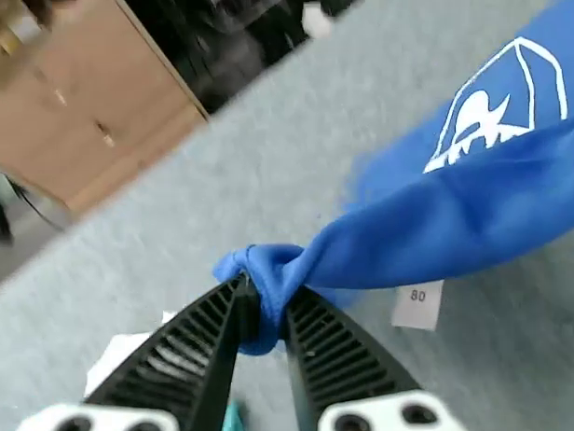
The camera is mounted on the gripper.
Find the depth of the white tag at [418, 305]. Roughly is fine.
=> 375 millimetres
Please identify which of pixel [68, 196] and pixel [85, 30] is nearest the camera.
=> pixel [85, 30]
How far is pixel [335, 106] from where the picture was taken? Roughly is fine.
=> 512 millimetres
